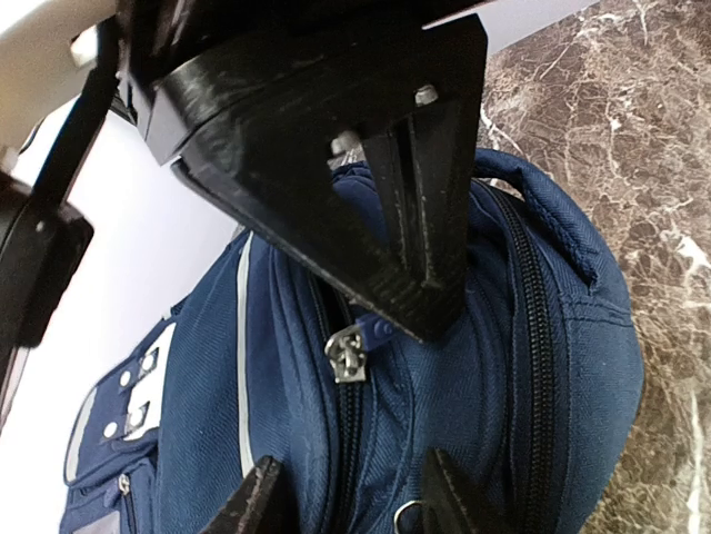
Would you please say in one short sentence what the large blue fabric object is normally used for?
It is normally used for carrying belongings.
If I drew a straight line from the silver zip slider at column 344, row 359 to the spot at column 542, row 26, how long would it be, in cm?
The Euclidean distance from the silver zip slider at column 344, row 359 to the spot at column 542, row 26 measures 34 centimetres.
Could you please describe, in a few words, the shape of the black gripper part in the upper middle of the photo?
Roughly triangular, tapering downward
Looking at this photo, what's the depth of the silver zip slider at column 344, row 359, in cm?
From where the picture was taken, the silver zip slider at column 344, row 359 is about 10 centimetres away.
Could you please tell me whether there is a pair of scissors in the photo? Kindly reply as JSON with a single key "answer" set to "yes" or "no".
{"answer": "no"}
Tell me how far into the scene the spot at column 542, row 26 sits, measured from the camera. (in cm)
The camera's distance to the spot at column 542, row 26 comes out to 26 centimetres.
